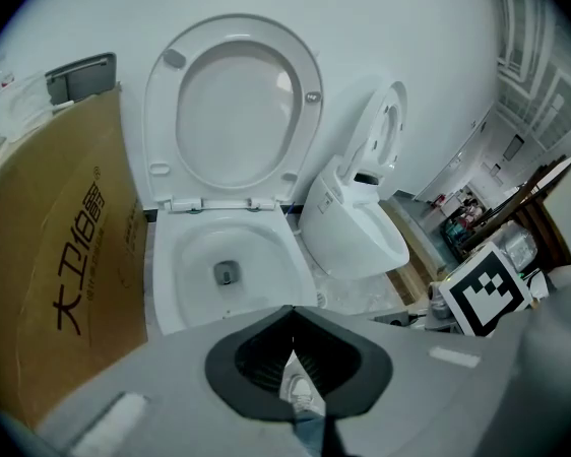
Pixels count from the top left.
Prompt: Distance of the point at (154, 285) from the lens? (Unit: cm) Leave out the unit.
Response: 23.0

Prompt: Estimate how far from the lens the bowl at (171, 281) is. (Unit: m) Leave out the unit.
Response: 0.250

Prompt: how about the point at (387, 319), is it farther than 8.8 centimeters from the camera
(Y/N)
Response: Y.

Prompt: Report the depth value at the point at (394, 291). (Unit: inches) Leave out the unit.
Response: 40.0

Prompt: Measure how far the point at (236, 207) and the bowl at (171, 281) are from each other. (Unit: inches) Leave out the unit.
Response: 9.6

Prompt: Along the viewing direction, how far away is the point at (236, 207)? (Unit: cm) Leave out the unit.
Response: 41.1

